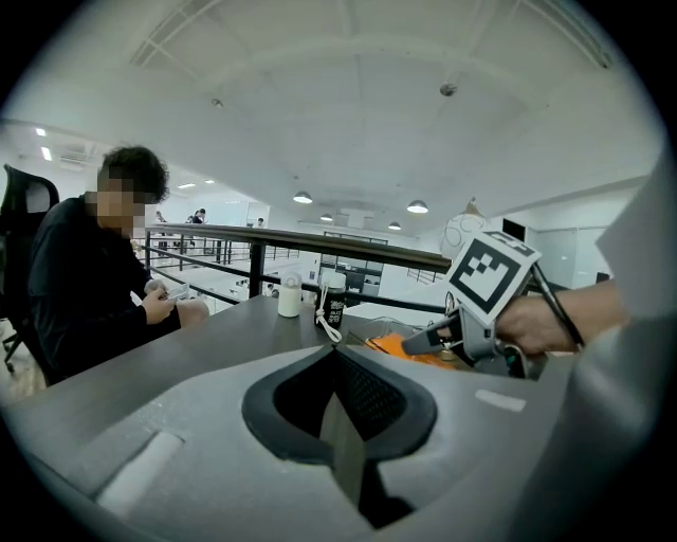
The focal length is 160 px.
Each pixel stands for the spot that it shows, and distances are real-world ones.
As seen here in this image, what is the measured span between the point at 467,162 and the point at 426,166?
3.089ft

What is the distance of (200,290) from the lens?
0.85 meters

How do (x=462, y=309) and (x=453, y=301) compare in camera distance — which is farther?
(x=453, y=301)

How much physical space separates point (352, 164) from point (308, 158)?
1.13m

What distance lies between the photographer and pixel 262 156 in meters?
3.14

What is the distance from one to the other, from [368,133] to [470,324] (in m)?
3.76

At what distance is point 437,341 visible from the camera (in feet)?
0.55

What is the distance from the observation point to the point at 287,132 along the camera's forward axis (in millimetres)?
2685

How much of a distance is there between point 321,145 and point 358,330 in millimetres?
3980

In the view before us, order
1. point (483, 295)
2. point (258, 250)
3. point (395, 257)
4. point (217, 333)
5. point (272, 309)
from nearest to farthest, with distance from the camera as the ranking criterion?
point (483, 295)
point (217, 333)
point (272, 309)
point (395, 257)
point (258, 250)

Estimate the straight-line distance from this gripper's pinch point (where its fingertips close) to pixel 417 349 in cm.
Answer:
15.1

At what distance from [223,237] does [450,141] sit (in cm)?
397.7

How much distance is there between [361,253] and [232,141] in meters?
3.67

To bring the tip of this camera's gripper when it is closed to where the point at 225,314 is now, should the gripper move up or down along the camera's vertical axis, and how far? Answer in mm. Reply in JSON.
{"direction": "down", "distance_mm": 77}

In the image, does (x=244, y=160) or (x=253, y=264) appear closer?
(x=253, y=264)

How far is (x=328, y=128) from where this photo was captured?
2.58 m

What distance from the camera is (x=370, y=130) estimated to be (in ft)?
8.27

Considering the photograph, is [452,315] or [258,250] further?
[258,250]

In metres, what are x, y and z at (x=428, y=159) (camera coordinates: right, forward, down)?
(2.100, 2.883, -2.479)

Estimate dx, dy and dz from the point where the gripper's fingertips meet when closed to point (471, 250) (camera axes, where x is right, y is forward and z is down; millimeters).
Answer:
(121, 15, -72)

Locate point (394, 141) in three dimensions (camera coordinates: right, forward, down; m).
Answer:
(1.201, 2.665, -2.634)

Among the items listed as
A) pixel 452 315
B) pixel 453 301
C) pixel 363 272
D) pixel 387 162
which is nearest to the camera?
pixel 452 315

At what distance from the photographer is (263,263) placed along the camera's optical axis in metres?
0.77

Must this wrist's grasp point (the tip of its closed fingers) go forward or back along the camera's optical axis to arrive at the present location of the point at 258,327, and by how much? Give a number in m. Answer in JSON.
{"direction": "forward", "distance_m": 0.270}

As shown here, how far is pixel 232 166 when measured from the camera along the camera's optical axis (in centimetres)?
287.1

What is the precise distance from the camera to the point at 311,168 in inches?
154.29

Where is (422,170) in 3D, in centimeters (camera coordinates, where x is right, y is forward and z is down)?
(214.5, 329.9, -242.9)
